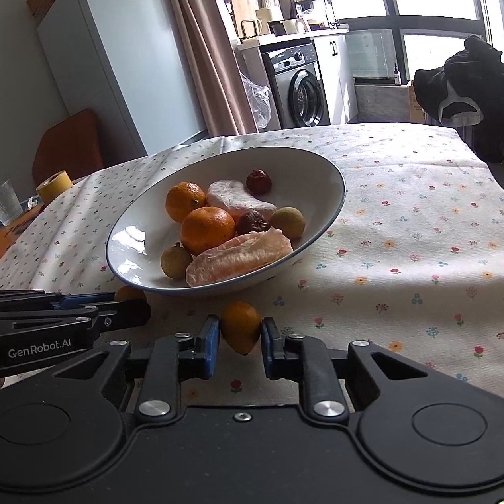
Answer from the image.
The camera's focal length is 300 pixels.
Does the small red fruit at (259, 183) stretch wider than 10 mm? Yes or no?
Yes
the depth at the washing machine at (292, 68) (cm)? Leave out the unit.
152.5
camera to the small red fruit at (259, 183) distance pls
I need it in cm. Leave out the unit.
29.0
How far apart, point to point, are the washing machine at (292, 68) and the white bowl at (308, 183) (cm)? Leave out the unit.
165.5
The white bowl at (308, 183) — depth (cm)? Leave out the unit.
25.9
